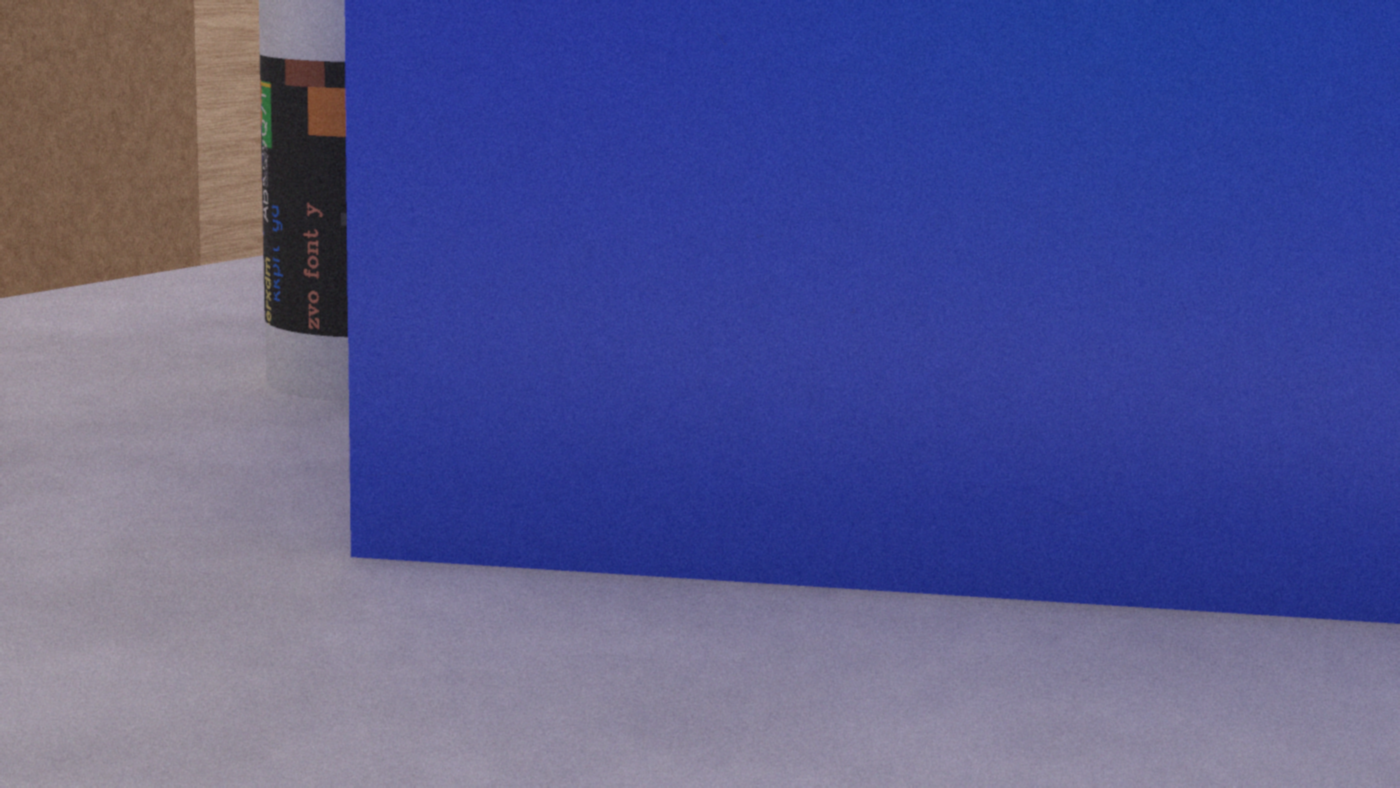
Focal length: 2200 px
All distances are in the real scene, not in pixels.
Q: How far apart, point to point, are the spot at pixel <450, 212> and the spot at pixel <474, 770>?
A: About 111 mm
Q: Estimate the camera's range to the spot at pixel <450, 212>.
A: About 367 mm
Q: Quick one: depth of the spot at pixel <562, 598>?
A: About 364 mm
